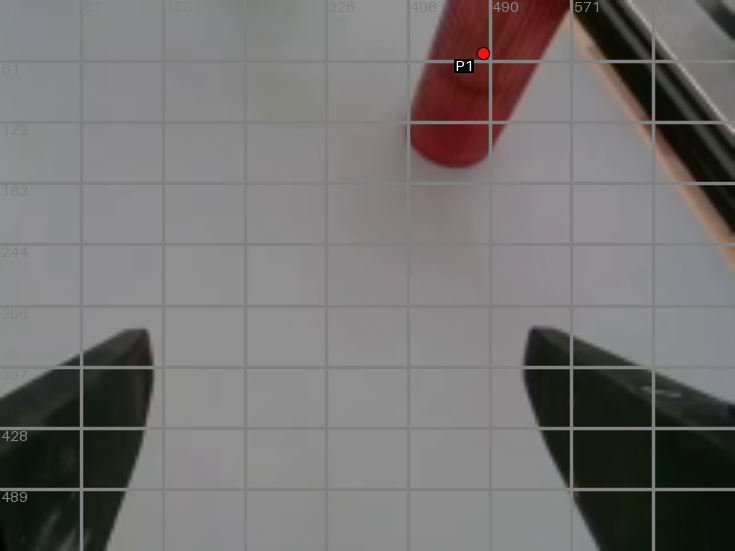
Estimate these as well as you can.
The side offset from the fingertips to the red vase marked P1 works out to 7.7 cm to the right.
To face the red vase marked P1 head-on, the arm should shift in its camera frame up.
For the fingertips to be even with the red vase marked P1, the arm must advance 18.1 cm.
